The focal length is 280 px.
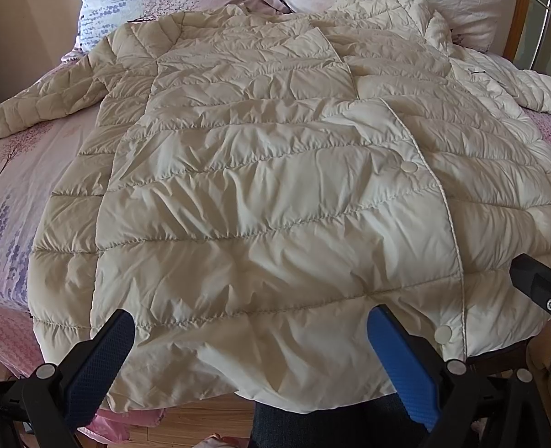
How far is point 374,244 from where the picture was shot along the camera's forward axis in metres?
0.14

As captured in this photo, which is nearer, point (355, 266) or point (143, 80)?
point (355, 266)

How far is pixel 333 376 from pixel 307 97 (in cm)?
20.4

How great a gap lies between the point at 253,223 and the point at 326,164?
0.178 feet

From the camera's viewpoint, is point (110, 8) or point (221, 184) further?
point (110, 8)

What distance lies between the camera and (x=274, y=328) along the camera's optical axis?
12.1 cm

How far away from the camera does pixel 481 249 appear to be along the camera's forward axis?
0.13 meters

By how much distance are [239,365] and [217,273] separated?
45 millimetres

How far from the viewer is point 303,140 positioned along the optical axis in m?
0.17

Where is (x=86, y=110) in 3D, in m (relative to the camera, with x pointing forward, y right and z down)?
(0.270, -0.231, -0.144)

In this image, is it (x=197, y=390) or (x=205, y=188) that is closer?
(x=197, y=390)

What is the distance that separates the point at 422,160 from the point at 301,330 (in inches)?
4.78

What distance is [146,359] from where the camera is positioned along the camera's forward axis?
111 millimetres

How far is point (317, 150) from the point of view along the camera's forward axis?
16.1cm

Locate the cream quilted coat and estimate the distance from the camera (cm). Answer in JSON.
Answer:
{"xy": [262, 206], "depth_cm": 14.9}

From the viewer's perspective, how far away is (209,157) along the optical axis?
0.544 feet

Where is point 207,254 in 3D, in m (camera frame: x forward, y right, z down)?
(0.136, -0.034, 0.015)

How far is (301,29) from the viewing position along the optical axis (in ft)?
1.01
